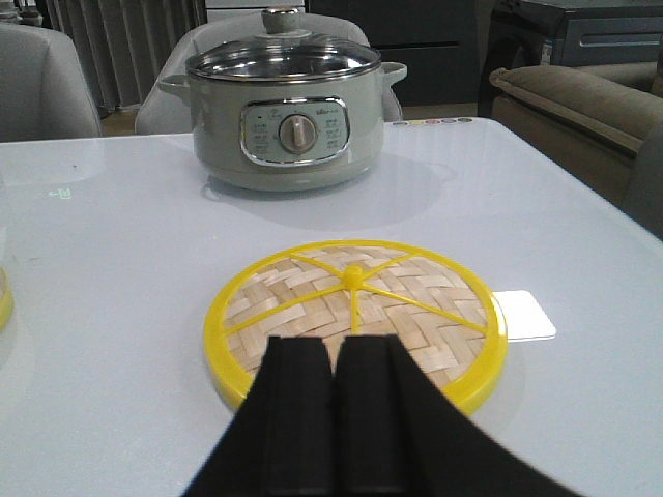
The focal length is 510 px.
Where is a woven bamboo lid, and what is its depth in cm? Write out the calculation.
Location: (329, 290)
Opposite edges: (206, 320), (504, 328)
Span in the image = sqrt((504 - 206)**2 + (328 - 320)**2) = 298 px
Actual span ~ 21.5 cm
Depth = focal length * actual span / span in the image = 510 * 21.5 / 298 = 36.8 cm
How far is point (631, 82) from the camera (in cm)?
163.6
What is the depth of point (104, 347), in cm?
38.5
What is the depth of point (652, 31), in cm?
171.1
